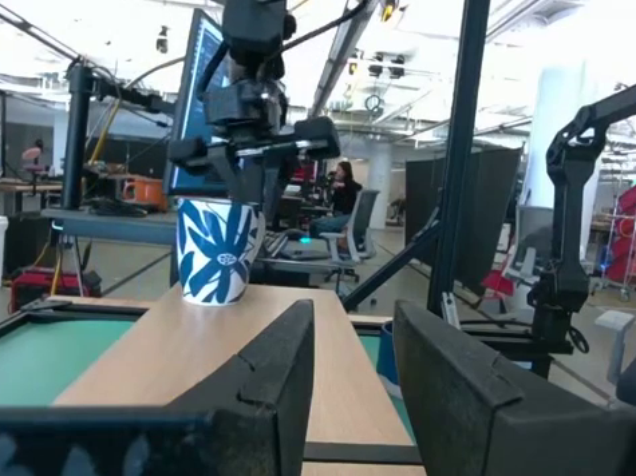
- is the blue-flowered mug near (213, 249) closer than 1 metre to the camera
- yes
- distance from camera to the spot at pixel (348, 111)?
- 4.59 metres
- Estimate how far from the lens the spot at pixel (343, 104) is.
- 4.56 metres
- How far apart, point to point, are the blue-flowered mug near (213, 249) and the spot at pixel (425, 30)?
- 4.40 metres
